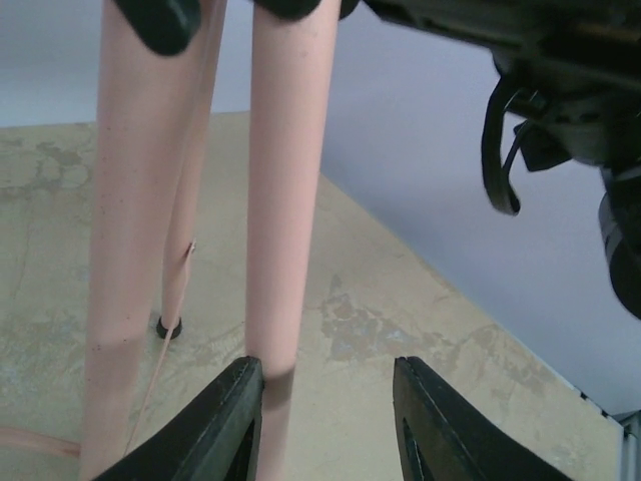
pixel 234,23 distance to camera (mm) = 547
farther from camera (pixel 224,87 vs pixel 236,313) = pixel 224,87
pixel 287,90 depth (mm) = 74
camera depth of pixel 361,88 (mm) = 621
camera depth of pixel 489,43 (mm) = 98
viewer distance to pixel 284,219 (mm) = 85
